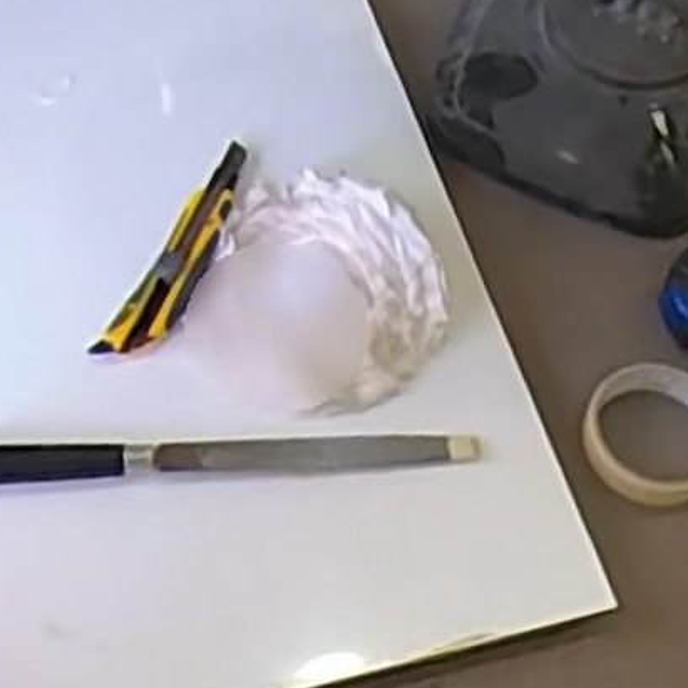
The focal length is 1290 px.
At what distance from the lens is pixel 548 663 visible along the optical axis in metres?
0.781

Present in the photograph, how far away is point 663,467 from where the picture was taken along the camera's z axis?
32.66 inches

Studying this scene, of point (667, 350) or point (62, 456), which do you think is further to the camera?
point (667, 350)

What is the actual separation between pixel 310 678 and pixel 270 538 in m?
0.089

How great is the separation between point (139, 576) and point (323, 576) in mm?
111

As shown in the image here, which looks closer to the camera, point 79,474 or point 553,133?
point 79,474

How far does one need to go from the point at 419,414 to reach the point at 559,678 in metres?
0.174

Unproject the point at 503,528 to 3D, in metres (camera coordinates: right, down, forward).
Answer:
(0.094, 0.108, 0.785)

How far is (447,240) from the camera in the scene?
86.4 centimetres

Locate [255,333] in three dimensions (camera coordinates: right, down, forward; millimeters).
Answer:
(-60, -7, 869)

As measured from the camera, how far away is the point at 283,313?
2.855ft

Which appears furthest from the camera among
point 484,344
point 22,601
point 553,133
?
point 553,133

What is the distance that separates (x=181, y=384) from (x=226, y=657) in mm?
187

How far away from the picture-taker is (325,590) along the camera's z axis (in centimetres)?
76.7

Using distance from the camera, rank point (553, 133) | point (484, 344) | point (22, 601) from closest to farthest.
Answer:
1. point (22, 601)
2. point (484, 344)
3. point (553, 133)

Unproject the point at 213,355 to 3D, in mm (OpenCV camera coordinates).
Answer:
(-88, 8, 866)

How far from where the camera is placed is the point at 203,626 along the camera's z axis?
0.765 meters

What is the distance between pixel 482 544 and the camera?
781mm

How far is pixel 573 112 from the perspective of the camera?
942mm

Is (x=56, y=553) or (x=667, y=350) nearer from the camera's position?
(x=56, y=553)

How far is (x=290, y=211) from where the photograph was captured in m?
0.898

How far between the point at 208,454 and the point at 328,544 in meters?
0.095

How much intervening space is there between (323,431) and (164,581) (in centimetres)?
13.6
